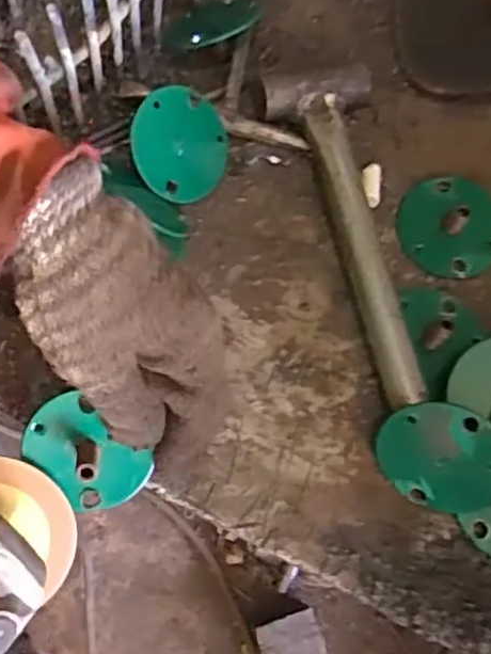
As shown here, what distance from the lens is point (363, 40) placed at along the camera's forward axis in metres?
0.488

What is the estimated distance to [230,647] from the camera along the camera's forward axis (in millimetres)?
1122

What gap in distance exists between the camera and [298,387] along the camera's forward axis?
1.342ft

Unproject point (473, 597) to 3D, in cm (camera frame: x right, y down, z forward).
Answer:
(11.9, 14.2, 37.2)

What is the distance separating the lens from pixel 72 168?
301 millimetres

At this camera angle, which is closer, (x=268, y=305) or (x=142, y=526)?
(x=268, y=305)

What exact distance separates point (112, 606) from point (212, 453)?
852mm

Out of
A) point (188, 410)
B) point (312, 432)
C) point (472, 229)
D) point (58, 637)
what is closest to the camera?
point (188, 410)

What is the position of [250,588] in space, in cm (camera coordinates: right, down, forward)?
(0.7, 42.9, 114.1)

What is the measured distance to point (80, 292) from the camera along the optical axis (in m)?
0.298

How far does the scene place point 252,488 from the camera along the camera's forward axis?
15.22 inches

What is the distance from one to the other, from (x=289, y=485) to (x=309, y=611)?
772 mm

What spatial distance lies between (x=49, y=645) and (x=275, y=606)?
36.7cm

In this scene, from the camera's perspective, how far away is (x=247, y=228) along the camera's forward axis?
1.435ft

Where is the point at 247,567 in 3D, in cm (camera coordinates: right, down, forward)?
(0.2, 39.6, 114.5)

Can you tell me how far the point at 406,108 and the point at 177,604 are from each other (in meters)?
0.923

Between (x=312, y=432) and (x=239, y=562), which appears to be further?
(x=239, y=562)

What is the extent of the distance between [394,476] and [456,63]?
27.4 cm

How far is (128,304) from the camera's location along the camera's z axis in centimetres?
30.6

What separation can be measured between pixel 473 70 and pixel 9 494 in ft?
1.272

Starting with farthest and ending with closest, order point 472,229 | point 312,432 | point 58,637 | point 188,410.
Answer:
point 58,637 > point 472,229 > point 312,432 > point 188,410

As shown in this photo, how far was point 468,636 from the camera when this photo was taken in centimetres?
35.8

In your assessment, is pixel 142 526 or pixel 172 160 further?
pixel 142 526
